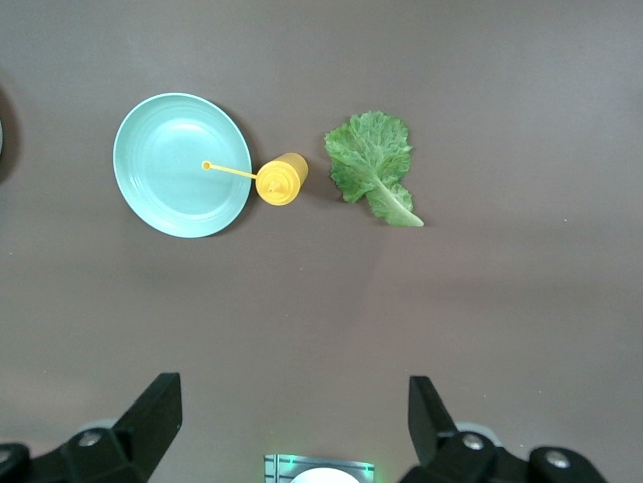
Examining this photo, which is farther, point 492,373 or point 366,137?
point 492,373

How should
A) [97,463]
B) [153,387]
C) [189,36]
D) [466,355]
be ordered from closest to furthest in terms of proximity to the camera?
[97,463]
[153,387]
[189,36]
[466,355]

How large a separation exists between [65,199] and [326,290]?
1.382 feet

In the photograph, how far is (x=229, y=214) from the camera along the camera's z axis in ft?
1.822

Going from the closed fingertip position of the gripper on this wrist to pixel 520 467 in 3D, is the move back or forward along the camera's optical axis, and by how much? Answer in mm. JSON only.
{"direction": "back", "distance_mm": 63}

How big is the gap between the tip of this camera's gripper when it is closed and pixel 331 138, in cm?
40.7

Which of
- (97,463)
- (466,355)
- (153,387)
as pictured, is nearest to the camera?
(97,463)

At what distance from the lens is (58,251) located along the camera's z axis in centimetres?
61.4

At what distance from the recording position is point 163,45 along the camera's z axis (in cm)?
51.7

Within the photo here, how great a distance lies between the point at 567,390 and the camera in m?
0.613

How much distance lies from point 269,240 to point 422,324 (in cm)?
26.7

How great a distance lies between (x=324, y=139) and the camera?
0.536 m

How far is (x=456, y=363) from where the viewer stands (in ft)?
2.015

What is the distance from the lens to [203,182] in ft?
1.840

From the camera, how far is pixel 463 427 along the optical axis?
0.646 meters

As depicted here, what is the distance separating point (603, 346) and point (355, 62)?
0.557 m

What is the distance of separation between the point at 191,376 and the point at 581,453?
26.23 inches

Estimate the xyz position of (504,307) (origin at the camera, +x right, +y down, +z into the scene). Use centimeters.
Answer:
(27.2, 9.7, 58.3)

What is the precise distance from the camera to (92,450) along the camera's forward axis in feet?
0.330

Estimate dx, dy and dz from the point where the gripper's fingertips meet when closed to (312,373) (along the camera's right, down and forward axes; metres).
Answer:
(-0.007, 0.155, 0.476)

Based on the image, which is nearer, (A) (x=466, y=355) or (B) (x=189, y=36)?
(B) (x=189, y=36)

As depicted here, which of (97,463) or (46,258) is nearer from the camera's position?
(97,463)

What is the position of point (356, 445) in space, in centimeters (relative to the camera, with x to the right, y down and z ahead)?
(5.6, 35.1, 67.3)

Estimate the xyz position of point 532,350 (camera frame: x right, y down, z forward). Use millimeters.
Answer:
(324, 166, 598)

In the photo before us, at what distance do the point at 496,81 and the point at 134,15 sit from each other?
483mm

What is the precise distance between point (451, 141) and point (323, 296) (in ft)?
0.951

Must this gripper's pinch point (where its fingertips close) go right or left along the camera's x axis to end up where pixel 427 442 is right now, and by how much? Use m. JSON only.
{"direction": "right", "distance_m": 0.043}
